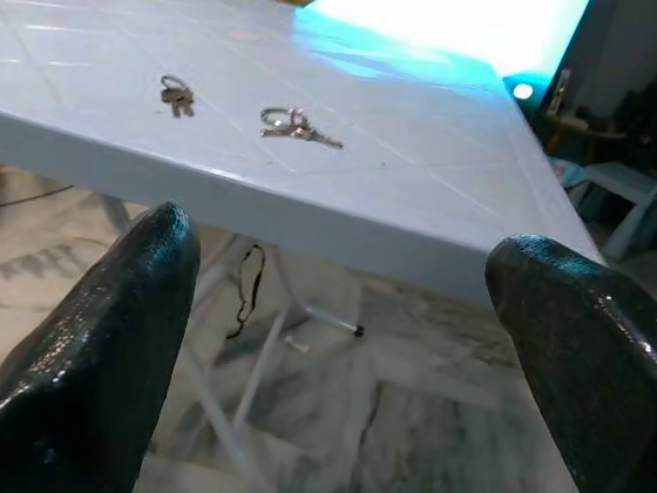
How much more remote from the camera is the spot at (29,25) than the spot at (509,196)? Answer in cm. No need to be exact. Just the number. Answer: 10
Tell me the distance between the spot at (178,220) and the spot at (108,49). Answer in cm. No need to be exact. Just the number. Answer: 43
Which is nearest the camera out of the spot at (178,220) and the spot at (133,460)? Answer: spot at (133,460)
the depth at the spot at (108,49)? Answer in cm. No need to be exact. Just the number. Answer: 44
